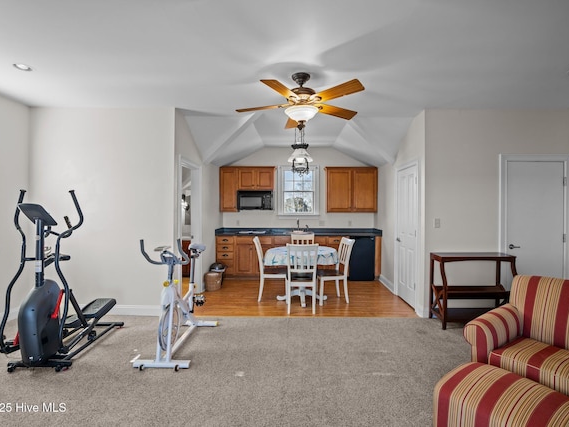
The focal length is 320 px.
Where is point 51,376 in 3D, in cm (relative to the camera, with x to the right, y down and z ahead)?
(-181, 127, 255)

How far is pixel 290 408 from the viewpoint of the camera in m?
2.11

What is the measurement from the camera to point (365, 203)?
6.32 m

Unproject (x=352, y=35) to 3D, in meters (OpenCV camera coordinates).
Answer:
(0.48, -1.26, 2.24)

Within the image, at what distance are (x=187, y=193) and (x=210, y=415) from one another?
4951 millimetres

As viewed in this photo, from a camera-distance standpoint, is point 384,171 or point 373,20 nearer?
point 373,20

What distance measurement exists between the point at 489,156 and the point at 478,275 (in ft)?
4.80

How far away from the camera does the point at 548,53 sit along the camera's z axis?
243cm

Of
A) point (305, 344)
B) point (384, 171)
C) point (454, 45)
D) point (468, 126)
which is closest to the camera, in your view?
point (454, 45)

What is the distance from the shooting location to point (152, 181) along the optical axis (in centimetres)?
399

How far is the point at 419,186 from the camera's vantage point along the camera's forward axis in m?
4.03

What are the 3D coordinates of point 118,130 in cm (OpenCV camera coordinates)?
(-204, -102, 400)

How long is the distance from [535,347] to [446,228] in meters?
2.03

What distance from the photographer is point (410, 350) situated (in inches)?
116

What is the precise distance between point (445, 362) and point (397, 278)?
234 centimetres

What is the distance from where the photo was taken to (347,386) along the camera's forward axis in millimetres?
2347

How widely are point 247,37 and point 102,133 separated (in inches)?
104

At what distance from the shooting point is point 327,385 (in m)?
2.37

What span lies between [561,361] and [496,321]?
36 cm

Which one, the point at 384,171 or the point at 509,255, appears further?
the point at 384,171

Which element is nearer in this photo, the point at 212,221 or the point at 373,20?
the point at 373,20

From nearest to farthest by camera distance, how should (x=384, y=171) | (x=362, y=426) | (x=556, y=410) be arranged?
(x=556, y=410) → (x=362, y=426) → (x=384, y=171)

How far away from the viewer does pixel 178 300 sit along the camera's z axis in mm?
2883
